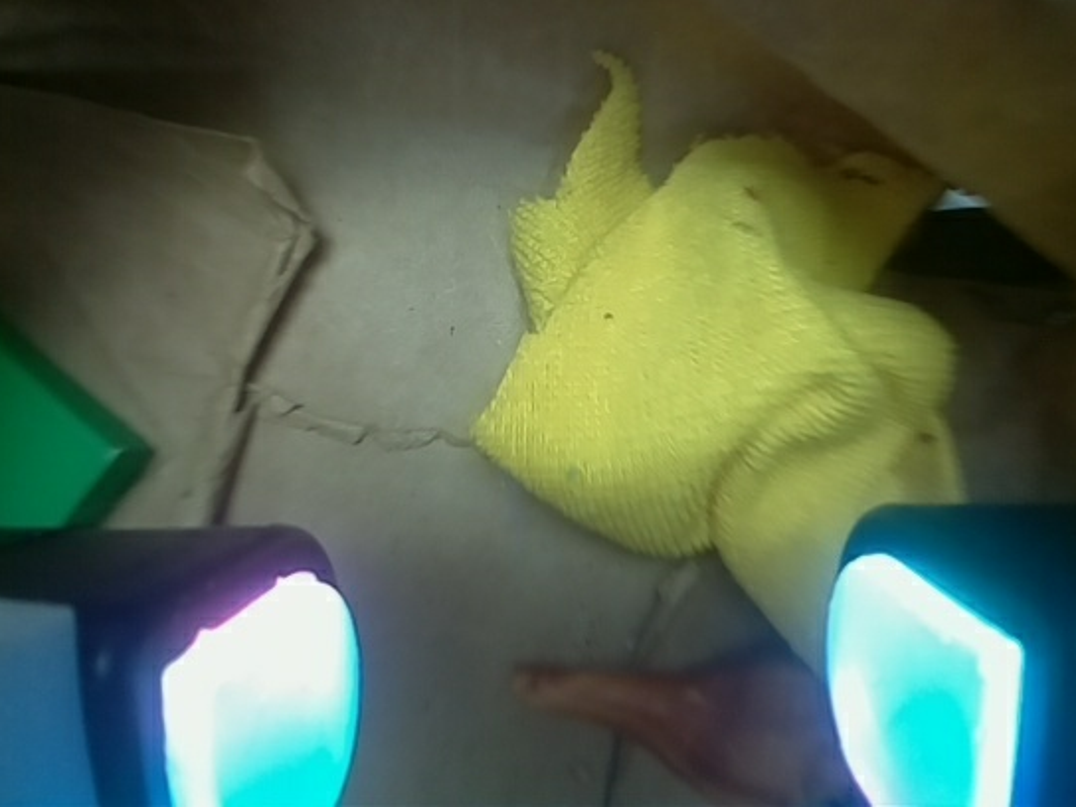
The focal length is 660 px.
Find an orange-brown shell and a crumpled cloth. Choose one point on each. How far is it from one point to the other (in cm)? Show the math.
Orange-brown shell: at (695, 718), depth ≈ 13.5 cm
Crumpled cloth: at (724, 372), depth ≈ 11.6 cm
Difference across the image ≈ 7.4 cm
Depth difference = 13.5 - 11.6 = 1.9 cm
Distance = sqrt(difference across the image^2 + depth difference^2) = sqrt(7.4^2 + 1.9^2) = 7.6 cm
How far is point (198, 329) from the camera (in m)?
0.141
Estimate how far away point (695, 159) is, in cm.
14.2
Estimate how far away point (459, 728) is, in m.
0.143
